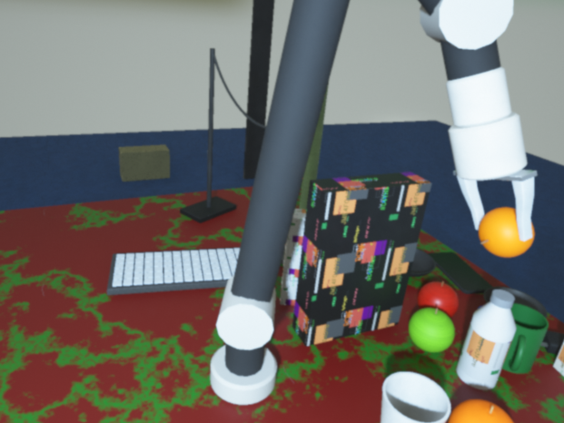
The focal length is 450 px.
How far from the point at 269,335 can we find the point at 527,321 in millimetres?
469

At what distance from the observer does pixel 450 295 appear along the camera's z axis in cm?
82.7

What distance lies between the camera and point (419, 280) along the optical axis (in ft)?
3.200

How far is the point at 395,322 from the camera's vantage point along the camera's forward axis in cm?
82.9

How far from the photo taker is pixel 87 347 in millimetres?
709

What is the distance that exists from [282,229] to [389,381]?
0.241m

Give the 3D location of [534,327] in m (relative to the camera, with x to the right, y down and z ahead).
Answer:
(0.421, 0.193, 0.765)

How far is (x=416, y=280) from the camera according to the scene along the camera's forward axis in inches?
38.36

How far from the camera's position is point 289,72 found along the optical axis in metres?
0.466

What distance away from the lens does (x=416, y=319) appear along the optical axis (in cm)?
76.3

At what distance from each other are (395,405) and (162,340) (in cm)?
37.5

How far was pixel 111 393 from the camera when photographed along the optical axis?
2.081 feet

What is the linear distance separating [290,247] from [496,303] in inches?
13.19

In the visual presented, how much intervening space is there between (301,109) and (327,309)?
0.382 meters

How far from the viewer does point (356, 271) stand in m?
0.731

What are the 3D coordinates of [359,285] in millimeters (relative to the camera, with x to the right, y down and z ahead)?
(127, 122, 747)

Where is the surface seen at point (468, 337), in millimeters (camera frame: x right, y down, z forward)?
(288, 195, 708)
